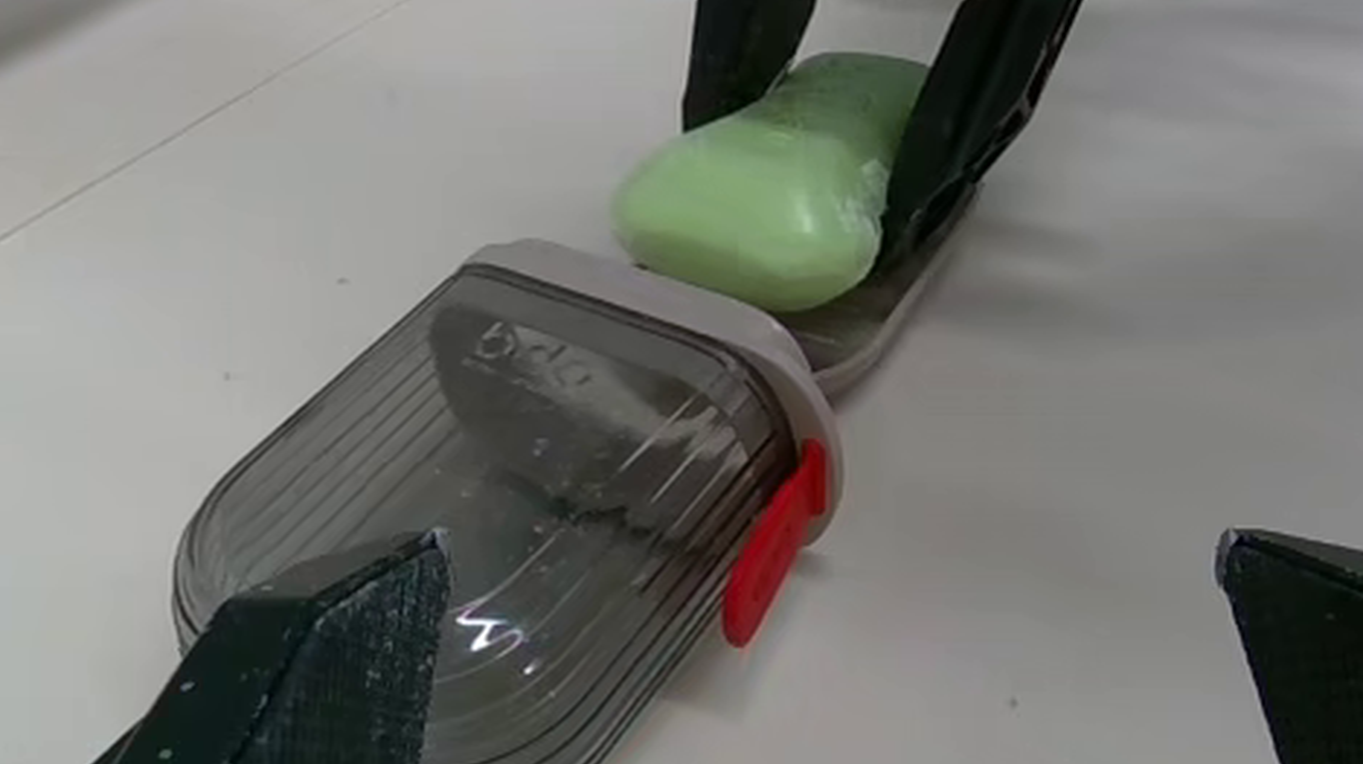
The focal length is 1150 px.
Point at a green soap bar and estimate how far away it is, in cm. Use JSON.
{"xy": [759, 204], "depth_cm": 19.4}
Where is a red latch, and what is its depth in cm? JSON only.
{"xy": [800, 501], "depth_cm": 16.3}
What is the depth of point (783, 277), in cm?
19.2
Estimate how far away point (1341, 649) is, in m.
0.082
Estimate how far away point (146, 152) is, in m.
0.282
